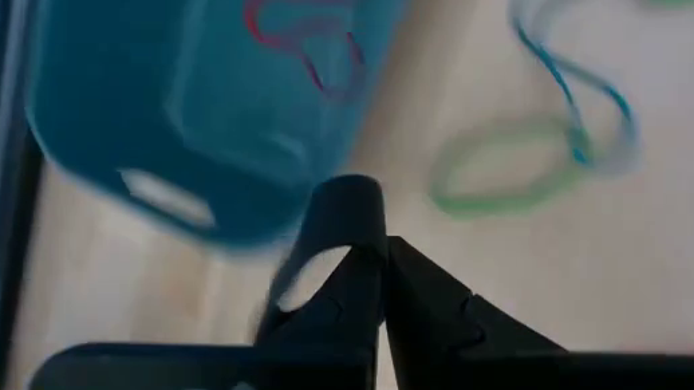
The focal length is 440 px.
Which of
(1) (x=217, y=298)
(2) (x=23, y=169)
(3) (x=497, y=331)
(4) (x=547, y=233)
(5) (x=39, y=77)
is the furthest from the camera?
(2) (x=23, y=169)

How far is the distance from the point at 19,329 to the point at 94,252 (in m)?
0.102

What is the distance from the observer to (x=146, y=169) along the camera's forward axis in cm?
20.9

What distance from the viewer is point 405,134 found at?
0.220 metres

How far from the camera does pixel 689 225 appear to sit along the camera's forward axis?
0.193 metres

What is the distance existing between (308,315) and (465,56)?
0.176 meters

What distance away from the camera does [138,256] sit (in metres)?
0.277

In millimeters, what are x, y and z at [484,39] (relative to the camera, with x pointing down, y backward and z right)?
(-73, -204, 64)

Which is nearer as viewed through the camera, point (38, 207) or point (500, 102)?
point (500, 102)

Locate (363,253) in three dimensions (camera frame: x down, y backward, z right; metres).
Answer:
(0.012, -0.093, 0.003)

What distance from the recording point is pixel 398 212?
0.741ft

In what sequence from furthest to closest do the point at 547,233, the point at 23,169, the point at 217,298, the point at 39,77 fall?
the point at 23,169
the point at 217,298
the point at 547,233
the point at 39,77

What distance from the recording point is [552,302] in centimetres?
21.1

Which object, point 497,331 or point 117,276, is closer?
point 497,331

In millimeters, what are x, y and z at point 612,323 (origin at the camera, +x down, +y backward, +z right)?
(59, -206, 122)

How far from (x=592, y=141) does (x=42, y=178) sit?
0.337 m

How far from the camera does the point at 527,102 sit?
203 mm

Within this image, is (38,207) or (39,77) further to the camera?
(38,207)

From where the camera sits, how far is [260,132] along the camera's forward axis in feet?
0.775

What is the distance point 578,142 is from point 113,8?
223 millimetres

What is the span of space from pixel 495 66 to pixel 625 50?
2.09 inches

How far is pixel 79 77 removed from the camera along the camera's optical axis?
19.3cm

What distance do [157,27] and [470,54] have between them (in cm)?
16.2
